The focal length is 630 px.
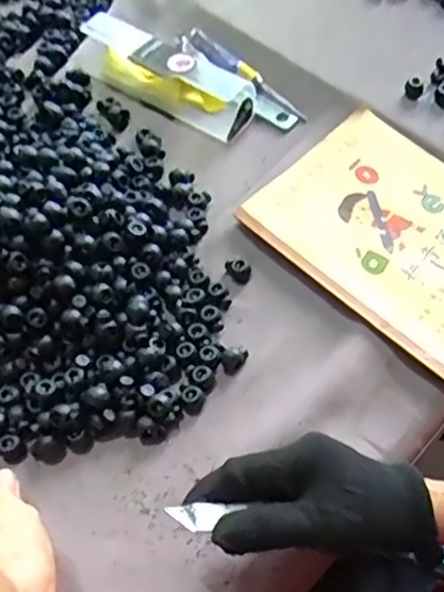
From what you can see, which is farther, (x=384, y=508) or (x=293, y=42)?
(x=293, y=42)

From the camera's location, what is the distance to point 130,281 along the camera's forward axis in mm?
470

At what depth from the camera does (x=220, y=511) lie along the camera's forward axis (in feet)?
1.052

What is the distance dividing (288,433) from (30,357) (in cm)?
18.0

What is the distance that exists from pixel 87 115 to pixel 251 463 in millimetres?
373

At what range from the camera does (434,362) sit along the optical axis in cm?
40.6

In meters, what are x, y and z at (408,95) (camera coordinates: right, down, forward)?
(0.156, -0.159, 0.541)

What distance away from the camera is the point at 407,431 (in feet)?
1.292

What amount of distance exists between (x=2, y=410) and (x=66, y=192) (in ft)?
0.528

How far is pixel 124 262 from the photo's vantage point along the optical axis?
474 mm

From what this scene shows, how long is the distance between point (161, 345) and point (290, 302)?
96 mm

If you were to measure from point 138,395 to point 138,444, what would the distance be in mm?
32

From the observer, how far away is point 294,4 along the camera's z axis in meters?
0.631

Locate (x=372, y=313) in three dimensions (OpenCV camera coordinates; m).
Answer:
(0.105, 0.014, 0.436)

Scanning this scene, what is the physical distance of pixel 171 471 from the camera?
1.324ft

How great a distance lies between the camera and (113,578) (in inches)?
14.52

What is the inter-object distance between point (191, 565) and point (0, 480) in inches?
4.80

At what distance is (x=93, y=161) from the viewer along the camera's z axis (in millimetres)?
528

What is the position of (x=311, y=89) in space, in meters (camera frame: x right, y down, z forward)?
(0.080, -0.166, 0.571)

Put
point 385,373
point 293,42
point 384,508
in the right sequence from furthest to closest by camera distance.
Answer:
point 293,42
point 385,373
point 384,508

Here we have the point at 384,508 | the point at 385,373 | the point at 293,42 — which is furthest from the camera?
the point at 293,42

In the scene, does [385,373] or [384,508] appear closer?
[384,508]
